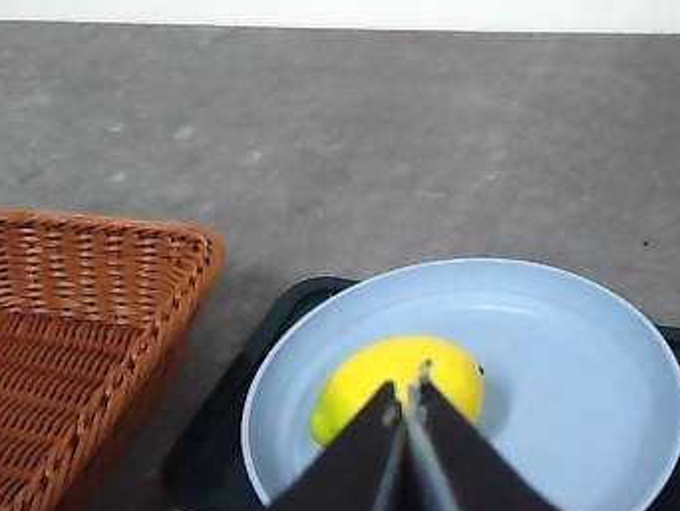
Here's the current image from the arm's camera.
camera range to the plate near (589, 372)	430 mm
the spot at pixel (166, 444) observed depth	460 mm
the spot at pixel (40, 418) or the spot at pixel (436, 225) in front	the spot at pixel (40, 418)
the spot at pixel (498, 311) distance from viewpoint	473 mm
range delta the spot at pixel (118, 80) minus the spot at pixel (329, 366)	376 mm
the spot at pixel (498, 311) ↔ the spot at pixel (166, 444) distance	183 mm
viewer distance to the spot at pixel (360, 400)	380 mm
